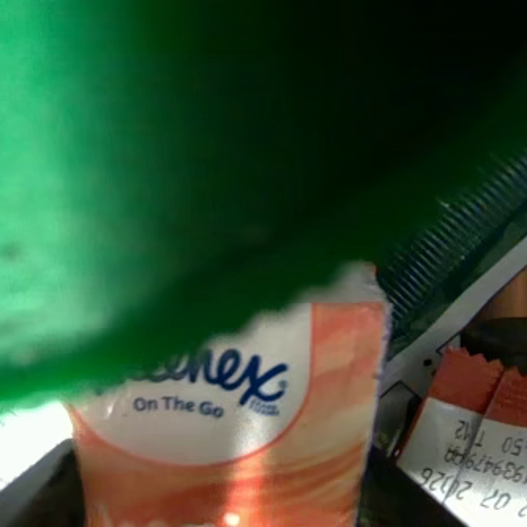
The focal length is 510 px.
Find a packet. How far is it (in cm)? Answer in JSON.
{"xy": [224, 444], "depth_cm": 7.5}
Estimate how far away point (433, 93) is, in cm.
8.8
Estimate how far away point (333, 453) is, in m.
0.08
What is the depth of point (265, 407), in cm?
7.4
